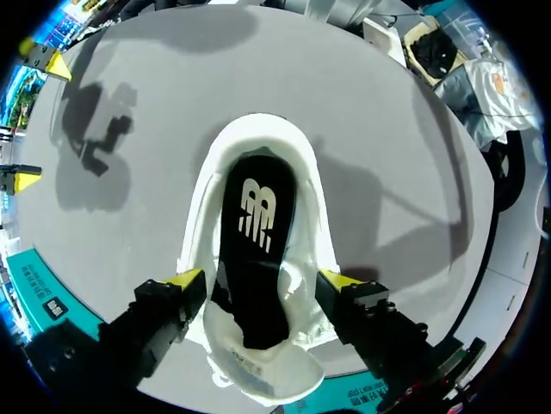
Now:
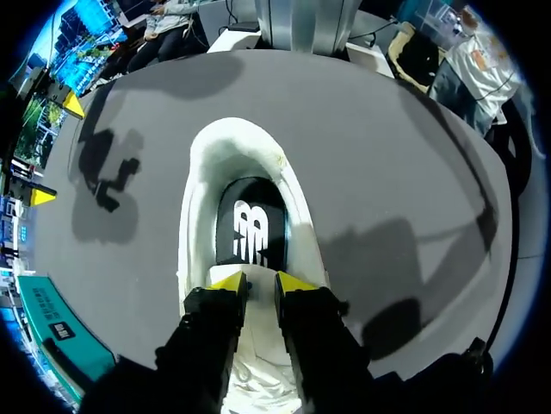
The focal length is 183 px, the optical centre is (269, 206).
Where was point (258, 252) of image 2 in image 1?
[263, 230]
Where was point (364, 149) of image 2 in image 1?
[366, 135]
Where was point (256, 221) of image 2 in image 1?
[264, 201]
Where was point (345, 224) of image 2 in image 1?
[338, 203]
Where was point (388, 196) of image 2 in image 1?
[379, 183]
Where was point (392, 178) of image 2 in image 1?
[386, 167]
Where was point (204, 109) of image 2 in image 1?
[208, 66]
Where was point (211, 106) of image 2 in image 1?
[216, 64]
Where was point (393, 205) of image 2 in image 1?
[382, 193]
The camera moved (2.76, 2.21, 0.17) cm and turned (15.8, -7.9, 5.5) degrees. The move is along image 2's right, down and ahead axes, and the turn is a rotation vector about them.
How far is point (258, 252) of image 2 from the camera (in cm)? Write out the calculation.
Same point in image 1: (263, 230)
Lens distortion: small
Corrected for the turn = (263, 230) rotated by (-15.8, 7.9, -5.5) degrees = (294, 284)
Disparity in x = 294 − 258 = 36 px
Pixels from centre = 294 − 269 = 25 px
Depth = (focal length × move right − pixels from centre × move ahead) ÷ disparity = (183 × 2.76 − 25 × 0.17) ÷ 36 = (505.08 − 4.25) ÷ 36 = 500.83 ÷ 36 = 13.9 cm
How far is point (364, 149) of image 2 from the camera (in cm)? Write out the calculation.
Same point in image 1: (366, 135)
Lens distortion: too large to triangulate
Depth by eye ≈ 19.6 cm
